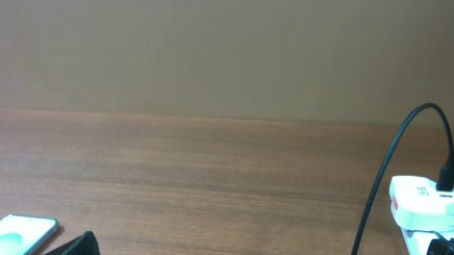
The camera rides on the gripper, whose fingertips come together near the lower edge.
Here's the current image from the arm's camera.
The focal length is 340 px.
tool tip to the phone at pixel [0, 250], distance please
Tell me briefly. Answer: Roughly 0.361 m.
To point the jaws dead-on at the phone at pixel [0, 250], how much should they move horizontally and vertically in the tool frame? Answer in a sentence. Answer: It's 0.261 m to the left and 0.175 m down.
